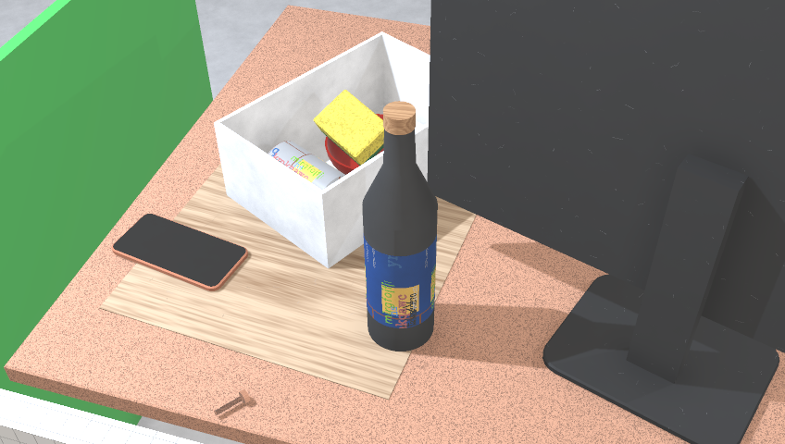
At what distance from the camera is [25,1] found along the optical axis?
299.1cm

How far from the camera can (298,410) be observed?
3.058 feet

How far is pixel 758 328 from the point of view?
86.4 centimetres

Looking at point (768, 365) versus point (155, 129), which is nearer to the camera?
point (768, 365)

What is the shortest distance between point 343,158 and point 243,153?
176 mm

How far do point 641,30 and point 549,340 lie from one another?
0.377 meters

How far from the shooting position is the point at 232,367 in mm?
974

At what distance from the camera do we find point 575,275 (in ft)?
3.518

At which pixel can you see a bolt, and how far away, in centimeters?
(236, 400), 93.0 centimeters

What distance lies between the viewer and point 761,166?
0.761 metres

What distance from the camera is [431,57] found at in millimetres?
917

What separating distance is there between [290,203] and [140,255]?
0.199 meters

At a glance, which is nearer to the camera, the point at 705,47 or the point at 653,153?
the point at 705,47

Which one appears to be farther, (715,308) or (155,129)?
(155,129)

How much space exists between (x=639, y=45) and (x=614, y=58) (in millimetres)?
28

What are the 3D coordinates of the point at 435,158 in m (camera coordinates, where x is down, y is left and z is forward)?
(-0.072, -0.049, 1.001)

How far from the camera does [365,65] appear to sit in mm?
1261

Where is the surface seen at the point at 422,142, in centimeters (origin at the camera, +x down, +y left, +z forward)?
(-9.9, -3.8, 110.3)

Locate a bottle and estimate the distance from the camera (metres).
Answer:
(400, 240), 0.869 metres
